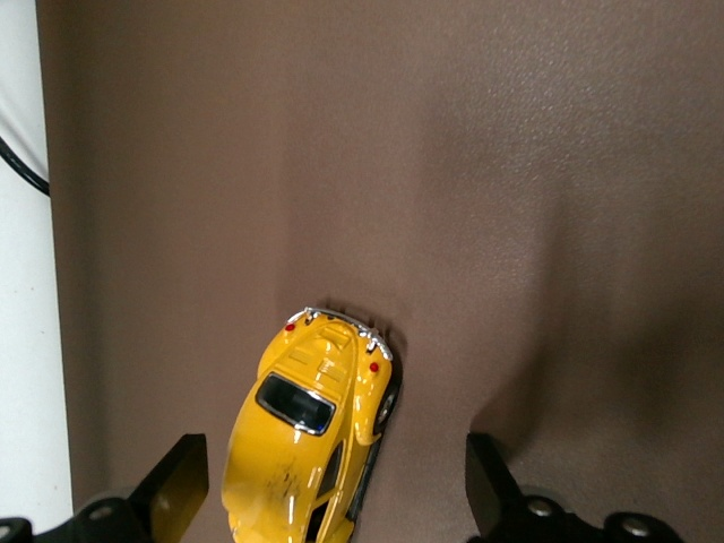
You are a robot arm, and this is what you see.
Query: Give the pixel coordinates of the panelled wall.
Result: I can't spot any panelled wall.
Query: Camera-to-car range? Reply in plain English.
Result: 5.1 inches.
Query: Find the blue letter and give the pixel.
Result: I can't answer that: there isn't a blue letter in the photo.
Query: Is pixel (662, 302) nearer to the point the photo was taken from than pixel (267, 216)?
Result: Yes.
